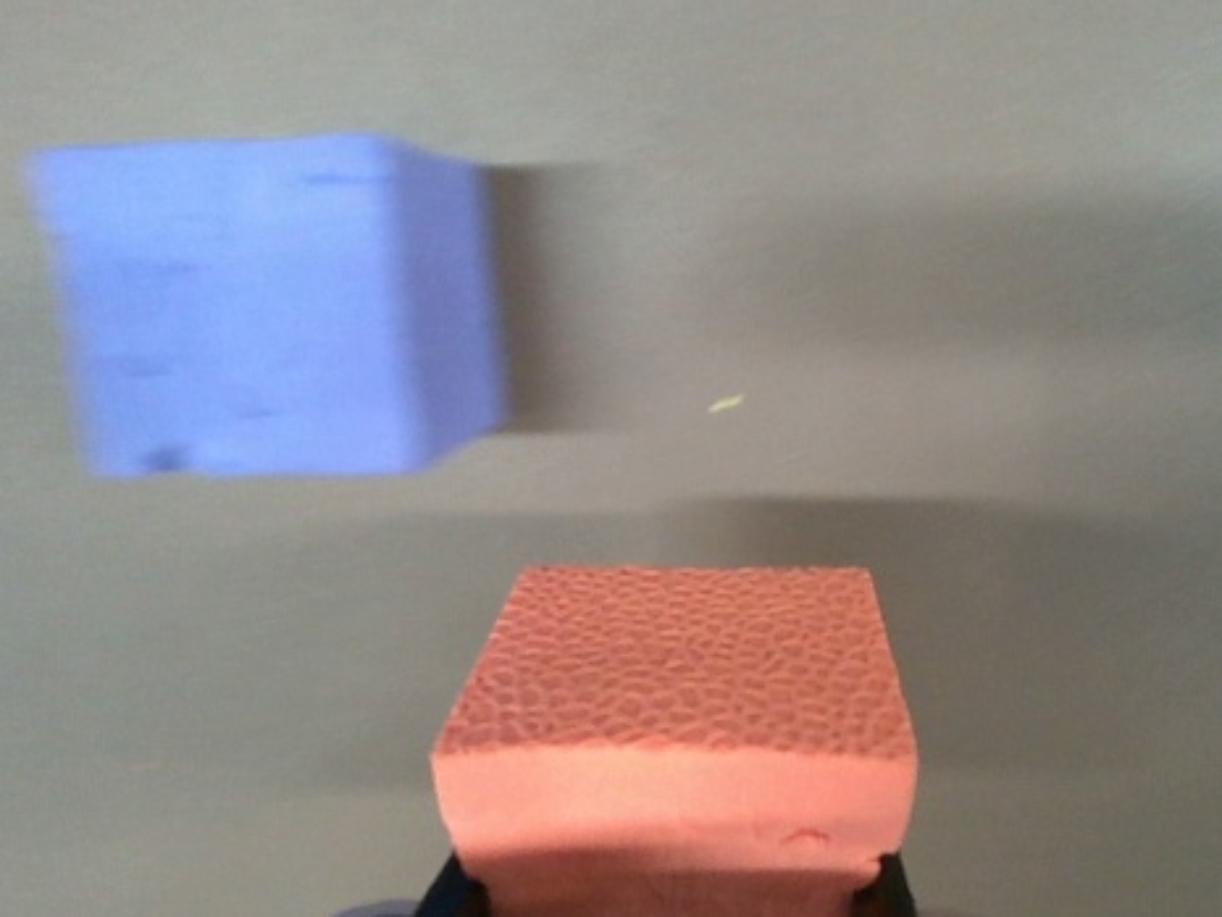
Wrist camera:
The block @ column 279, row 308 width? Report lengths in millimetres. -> 57 millimetres.
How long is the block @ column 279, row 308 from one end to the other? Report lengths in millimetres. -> 80 millimetres.
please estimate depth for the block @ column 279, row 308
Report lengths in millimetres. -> 175 millimetres.
